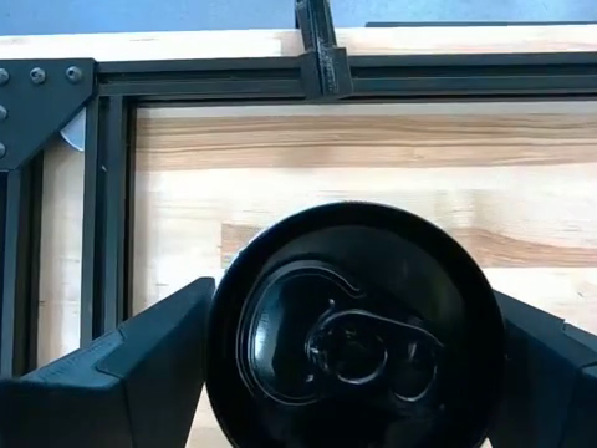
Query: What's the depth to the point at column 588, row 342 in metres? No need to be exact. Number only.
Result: 0.07
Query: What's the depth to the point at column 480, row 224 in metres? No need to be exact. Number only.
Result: 0.22
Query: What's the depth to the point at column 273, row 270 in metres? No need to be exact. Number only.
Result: 0.09
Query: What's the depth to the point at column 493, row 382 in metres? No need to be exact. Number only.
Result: 0.08
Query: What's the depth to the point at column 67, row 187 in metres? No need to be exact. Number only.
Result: 0.22
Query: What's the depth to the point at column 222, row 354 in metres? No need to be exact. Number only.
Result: 0.08
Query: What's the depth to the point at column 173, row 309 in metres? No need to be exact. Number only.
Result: 0.08
